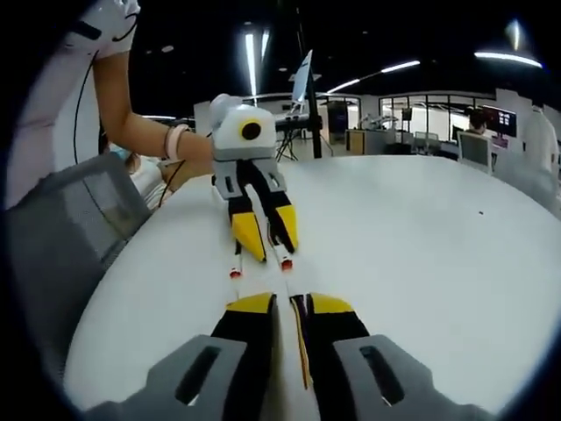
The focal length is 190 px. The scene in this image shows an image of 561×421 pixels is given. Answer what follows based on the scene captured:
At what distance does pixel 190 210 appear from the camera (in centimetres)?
30.7

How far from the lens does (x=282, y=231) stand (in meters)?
0.19

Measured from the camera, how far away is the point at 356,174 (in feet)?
1.40

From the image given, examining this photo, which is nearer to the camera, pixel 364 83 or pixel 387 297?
pixel 387 297

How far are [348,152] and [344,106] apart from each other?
1.89 metres

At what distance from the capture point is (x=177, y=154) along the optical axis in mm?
250

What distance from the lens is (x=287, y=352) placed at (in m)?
0.09

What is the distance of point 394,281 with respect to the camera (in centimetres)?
13.0

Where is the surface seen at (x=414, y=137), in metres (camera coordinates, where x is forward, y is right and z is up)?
(4.057, 3.669, 2.227)

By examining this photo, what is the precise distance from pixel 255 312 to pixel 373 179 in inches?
15.22

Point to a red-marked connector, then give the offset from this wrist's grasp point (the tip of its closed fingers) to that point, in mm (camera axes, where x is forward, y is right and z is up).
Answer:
[286,263], offset (40, -12, 10)

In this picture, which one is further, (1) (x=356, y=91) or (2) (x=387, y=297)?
(1) (x=356, y=91)

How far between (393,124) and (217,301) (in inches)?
233.03

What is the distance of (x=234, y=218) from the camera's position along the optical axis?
17.0cm

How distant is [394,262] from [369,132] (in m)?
5.02

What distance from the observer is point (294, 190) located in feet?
1.14

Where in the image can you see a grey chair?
(69,229)

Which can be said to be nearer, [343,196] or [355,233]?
[355,233]

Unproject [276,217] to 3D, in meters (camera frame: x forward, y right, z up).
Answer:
(0.191, -0.010, -0.002)
